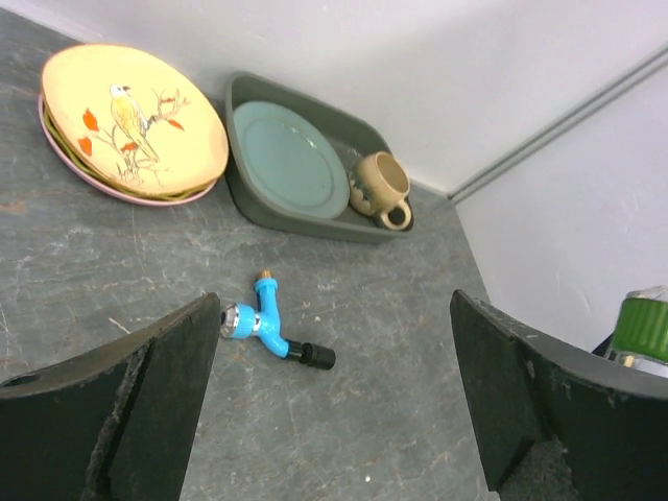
<question>Could you work out the 3D offset from the gripper's fingertips to the light blue faucet? Three numbers please, in inches, along the camera axes: x right, y down, z forward.</question>
<answer>(-4.0, 2.3, 11.3)</answer>
